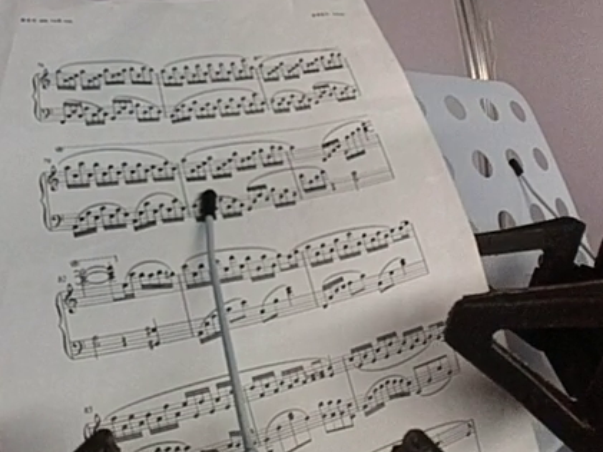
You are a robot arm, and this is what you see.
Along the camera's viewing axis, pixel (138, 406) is 0.15 meters out.
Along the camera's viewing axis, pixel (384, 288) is 0.21 meters out.
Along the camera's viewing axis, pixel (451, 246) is 0.22 meters out.
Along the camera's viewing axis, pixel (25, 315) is 0.15 meters out.
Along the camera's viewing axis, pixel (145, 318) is 0.17 meters out.
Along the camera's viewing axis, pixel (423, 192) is 0.23 meters out.
